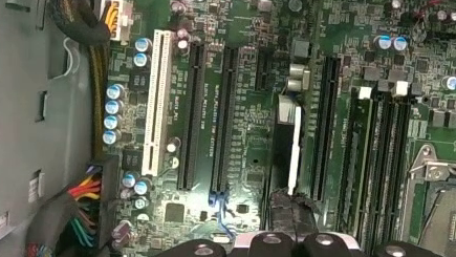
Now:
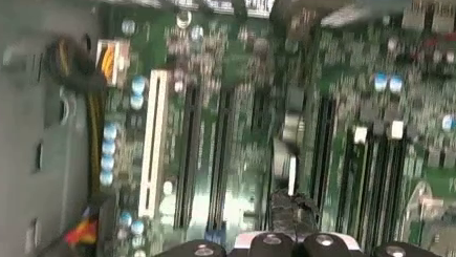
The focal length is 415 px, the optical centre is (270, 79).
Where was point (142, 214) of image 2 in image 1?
[145, 173]
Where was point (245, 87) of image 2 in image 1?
[249, 47]
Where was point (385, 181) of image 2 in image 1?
[389, 143]
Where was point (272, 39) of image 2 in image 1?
[275, 0]
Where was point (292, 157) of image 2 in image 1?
[298, 107]
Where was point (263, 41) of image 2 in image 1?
[267, 1]
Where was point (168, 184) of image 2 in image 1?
[171, 145]
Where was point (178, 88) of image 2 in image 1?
[182, 46]
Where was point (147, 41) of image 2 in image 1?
[150, 0]
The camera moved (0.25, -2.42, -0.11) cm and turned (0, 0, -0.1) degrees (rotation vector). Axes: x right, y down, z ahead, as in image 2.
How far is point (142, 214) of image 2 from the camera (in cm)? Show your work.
Match in image 1: (145, 173)
Lens distortion: small
With the camera's turn undone = (145, 173) rotated by (0, 0, 0.1) degrees = (145, 173)
Shift in y = 173 - 214 = -41 px
Pixels from centre = 173 - 79 = 94 px
Depth = (focal length * move down - pixels from centre * move ahead) / shift = (415 * (-2.42) - 94 * (-0.11)) / (-41) = (-1004.3 - (-10.34)) / (-41) = -993.96 / (-41) = 24.2 cm
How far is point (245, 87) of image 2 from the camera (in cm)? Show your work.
Match in image 1: (249, 47)
Lens distortion: small
With the camera's turn undone = (249, 47) rotated by (0, 0, 0.1) degrees = (249, 47)
Shift in y = 47 - 87 = -40 px
Pixels from centre = 47 - 79 = -32 px
Depth = (focal length * move down - pixels from centre * move ahead) / shift = (415 * (-2.42) - (-32) * (-0.11)) / (-40) = (-1004.3 - 3.52) / (-40) = -1007.82 / (-40) = 25.2 cm
